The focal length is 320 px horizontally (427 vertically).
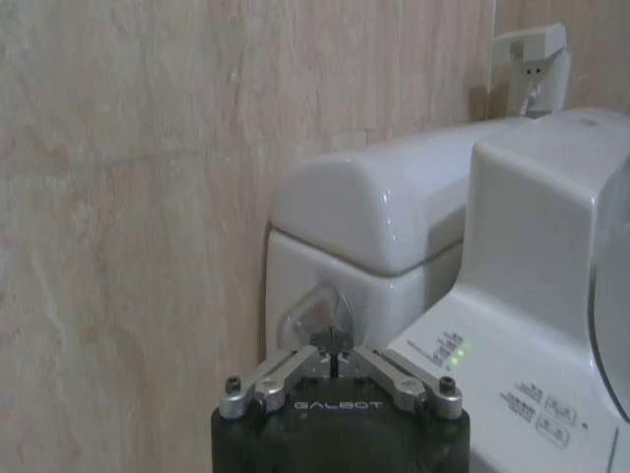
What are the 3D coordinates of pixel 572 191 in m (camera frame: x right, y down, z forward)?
(0.133, -0.020, 0.164)

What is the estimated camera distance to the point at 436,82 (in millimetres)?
546

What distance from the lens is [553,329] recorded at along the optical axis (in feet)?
0.560

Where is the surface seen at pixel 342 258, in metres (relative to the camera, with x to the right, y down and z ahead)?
(0.019, 0.009, 0.250)

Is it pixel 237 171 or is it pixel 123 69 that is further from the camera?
pixel 237 171

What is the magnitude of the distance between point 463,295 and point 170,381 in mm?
237

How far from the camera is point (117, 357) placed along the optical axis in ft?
0.786

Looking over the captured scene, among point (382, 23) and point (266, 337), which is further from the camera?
point (382, 23)

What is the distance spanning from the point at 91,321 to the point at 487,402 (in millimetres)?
256

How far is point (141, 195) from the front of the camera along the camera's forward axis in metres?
0.240

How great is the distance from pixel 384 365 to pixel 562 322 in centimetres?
10.3

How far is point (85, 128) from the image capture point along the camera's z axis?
21.3cm

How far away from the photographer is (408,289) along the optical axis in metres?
0.218

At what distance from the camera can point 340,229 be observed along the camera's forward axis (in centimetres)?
24.8

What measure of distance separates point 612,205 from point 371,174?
0.450 ft

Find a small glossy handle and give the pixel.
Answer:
(317, 310)

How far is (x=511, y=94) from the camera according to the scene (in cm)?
67.3

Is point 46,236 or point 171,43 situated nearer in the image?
point 46,236
